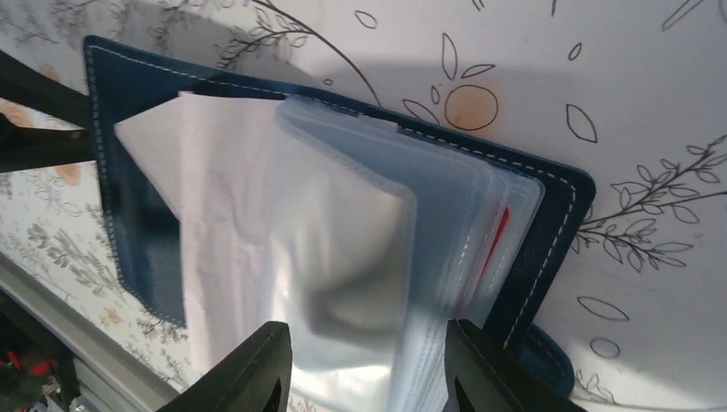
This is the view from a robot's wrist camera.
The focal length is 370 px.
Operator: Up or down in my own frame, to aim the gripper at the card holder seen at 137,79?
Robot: Up
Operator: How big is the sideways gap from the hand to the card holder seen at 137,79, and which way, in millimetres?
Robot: Left: 74 mm
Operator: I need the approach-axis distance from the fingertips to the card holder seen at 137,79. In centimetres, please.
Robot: 5 cm
